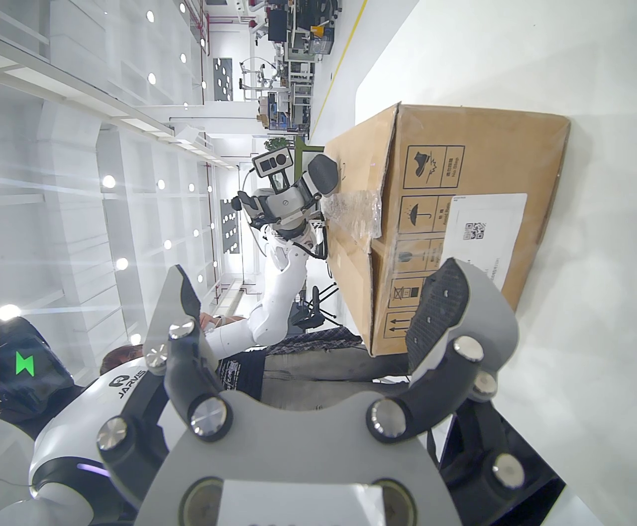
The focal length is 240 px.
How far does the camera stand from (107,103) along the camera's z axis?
12.803 ft

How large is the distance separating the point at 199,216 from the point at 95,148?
2967mm

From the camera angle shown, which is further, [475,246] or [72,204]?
[72,204]

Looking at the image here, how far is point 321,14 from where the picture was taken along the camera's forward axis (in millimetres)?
3739

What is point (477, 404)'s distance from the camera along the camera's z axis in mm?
67

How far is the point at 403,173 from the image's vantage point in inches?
7.17

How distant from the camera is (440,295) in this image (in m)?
0.081

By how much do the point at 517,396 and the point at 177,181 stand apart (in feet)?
23.981

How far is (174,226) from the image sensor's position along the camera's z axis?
6067 millimetres

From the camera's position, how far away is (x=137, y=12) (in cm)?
442.8

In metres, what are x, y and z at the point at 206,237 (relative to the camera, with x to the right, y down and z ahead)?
(-3.120, -0.472, 7.200)

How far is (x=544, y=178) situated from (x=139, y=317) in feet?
20.073

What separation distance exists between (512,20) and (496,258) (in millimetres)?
251

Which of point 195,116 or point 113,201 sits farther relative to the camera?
point 195,116

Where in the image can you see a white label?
[489, 224]

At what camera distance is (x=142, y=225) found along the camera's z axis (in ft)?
16.693

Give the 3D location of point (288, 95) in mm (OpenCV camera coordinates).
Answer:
(-495, -3753, 5544)

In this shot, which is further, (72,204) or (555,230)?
(72,204)
